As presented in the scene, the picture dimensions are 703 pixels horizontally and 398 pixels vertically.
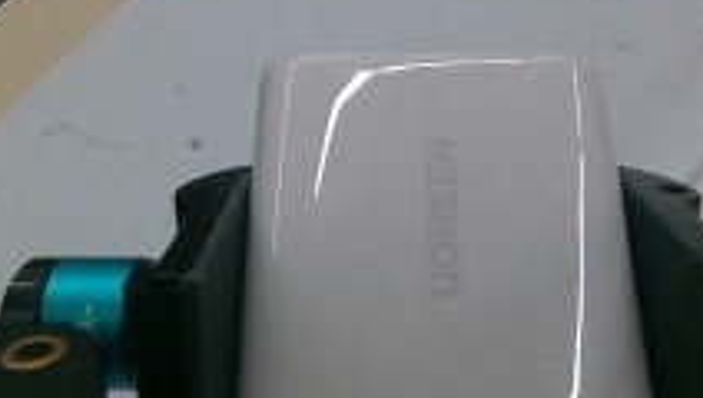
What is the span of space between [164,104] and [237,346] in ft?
0.767

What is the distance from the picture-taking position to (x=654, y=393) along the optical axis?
0.281ft

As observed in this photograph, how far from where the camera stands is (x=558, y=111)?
100 mm

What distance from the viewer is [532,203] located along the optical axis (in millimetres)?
94

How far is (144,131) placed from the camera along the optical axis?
0.301 meters

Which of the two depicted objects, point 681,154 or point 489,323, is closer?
point 489,323

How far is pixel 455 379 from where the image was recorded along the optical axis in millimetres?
86

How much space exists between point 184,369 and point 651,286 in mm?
56

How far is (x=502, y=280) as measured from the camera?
0.298 ft

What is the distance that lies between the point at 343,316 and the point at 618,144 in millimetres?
198

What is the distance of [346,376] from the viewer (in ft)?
0.287

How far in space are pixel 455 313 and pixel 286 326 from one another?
21 millimetres

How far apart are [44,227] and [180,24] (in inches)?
4.38

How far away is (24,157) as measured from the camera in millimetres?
305

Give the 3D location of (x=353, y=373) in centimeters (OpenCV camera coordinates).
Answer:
(0.0, 2.1, 8.7)

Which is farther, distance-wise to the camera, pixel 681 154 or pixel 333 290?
pixel 681 154

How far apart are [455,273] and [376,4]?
24.5 centimetres

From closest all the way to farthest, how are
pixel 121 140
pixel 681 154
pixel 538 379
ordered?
pixel 538 379 < pixel 681 154 < pixel 121 140

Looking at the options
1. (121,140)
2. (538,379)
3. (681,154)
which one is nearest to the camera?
(538,379)

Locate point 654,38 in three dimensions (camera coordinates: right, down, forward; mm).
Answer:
(120, -63, 282)

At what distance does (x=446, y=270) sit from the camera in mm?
92

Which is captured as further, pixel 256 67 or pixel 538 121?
pixel 256 67

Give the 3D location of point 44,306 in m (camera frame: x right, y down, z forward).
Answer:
(-0.035, 0.012, 0.083)
